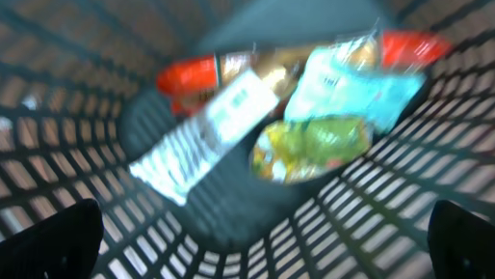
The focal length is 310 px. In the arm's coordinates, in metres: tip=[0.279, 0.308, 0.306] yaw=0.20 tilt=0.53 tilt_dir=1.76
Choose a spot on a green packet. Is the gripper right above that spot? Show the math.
Green packet: at (301, 148)
Going straight down, the gripper lands at: (259, 154)
Gap right in the picture ≈ 0.047 m
Gap up in the picture ≈ 0.008 m
Picture right, in the arm's axes = (cos(yaw), sin(yaw)) = (cos(0.20), sin(0.20)) = (0.980, 0.199)
Picture up, in the arm's axes = (-sin(yaw), cos(yaw)) = (-0.199, 0.980)
Move = gap right × picture right + gap up × picture up = 0.047 × (0.980, 0.199) + 0.008 × (-0.199, 0.980) = (0.044, 0.017) m
Target = tip + move = (0.279, 0.308) + (0.044, 0.017) = (0.323, 0.325) m
Length of the move = √(0.044² + 0.017²) = 0.047 m
Lined up (within 0.02 m)? 0.047 ≥ 0.02, so no
